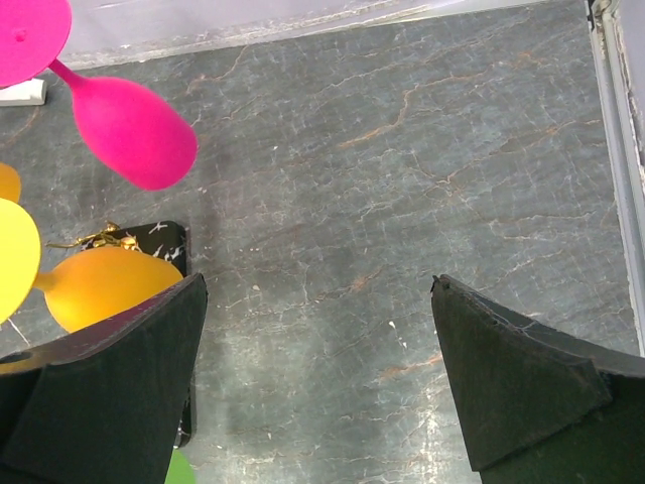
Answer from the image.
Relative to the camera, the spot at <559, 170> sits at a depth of 417 mm.
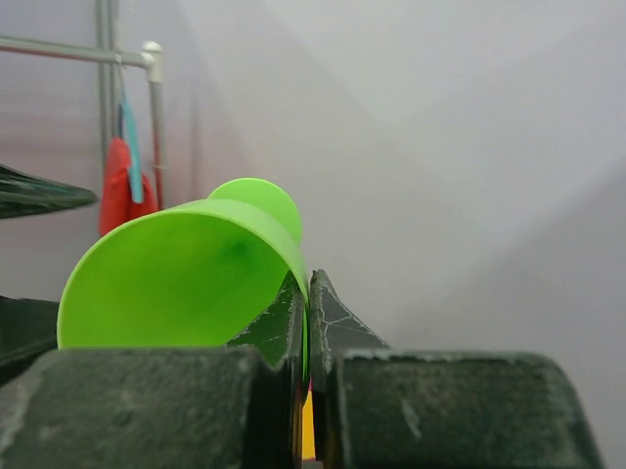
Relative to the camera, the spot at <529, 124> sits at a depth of 507 mm.
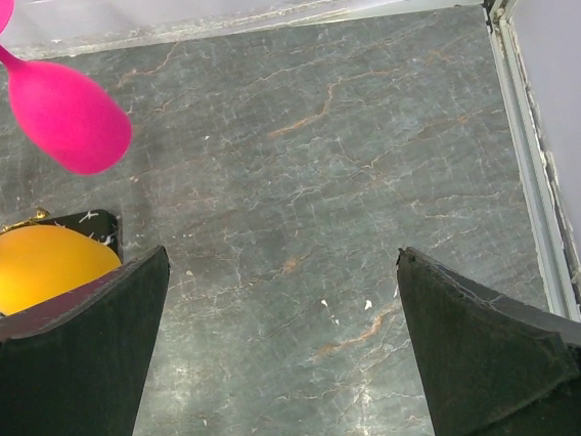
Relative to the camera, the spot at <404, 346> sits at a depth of 418 mm.
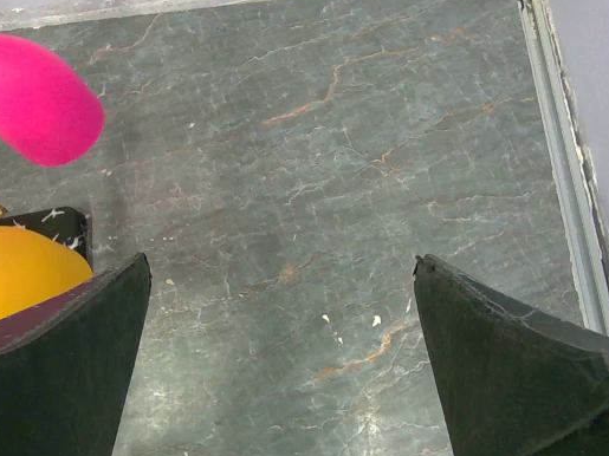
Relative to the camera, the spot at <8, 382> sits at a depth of 72 mm.
